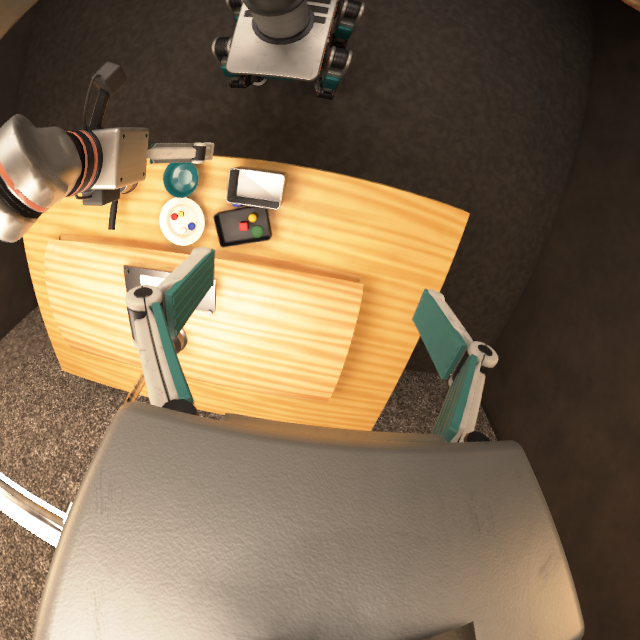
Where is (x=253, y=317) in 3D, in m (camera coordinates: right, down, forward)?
(-0.186, -0.007, 0.806)

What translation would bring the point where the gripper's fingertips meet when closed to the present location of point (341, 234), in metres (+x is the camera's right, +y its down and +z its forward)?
(0.061, -0.222, 0.628)

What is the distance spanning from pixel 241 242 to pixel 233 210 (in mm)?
98

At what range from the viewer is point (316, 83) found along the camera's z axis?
1.078m

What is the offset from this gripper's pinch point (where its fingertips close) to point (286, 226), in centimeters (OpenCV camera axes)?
(-9.3, -24.3, 61.4)

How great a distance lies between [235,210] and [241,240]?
0.329ft

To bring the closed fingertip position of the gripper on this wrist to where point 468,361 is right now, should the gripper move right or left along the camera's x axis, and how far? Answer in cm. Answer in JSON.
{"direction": "right", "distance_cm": 6.8}

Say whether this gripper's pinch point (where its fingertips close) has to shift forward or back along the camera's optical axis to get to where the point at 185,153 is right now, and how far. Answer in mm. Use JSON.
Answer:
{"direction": "forward", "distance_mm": 103}

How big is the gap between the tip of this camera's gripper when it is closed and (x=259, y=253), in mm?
703

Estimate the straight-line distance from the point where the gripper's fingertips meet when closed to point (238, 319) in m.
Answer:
0.676

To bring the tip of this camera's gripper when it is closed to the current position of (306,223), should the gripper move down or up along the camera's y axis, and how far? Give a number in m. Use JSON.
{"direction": "up", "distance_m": 0.249}

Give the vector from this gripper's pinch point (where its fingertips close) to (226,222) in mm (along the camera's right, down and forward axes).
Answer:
(-265, -258, 599)

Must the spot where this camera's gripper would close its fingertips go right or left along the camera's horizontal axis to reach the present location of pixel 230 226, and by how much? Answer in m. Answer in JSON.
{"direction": "left", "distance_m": 0.254}

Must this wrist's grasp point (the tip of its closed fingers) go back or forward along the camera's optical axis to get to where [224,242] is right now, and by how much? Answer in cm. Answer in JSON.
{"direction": "forward", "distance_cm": 62.9}

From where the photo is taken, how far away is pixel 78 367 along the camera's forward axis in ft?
3.622

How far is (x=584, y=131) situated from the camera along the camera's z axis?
1.026 m

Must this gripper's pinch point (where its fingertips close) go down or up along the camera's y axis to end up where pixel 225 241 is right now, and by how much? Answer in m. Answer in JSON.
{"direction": "up", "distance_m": 0.210}

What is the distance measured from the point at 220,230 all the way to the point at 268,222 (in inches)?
5.85

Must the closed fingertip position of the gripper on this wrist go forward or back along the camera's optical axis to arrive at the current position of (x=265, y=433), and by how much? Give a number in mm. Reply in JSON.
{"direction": "back", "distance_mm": 120}

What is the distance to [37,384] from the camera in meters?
1.157
